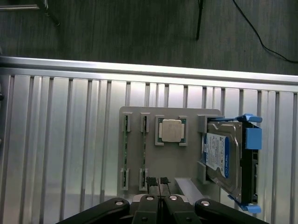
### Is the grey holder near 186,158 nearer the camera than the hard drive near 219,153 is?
No

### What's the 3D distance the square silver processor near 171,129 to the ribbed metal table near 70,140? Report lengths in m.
0.206 m

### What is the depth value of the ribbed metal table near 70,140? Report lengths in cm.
37.3 cm

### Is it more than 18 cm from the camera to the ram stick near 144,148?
Yes

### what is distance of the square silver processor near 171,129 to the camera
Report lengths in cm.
35.8 cm

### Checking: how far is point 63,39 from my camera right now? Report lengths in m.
1.205 m

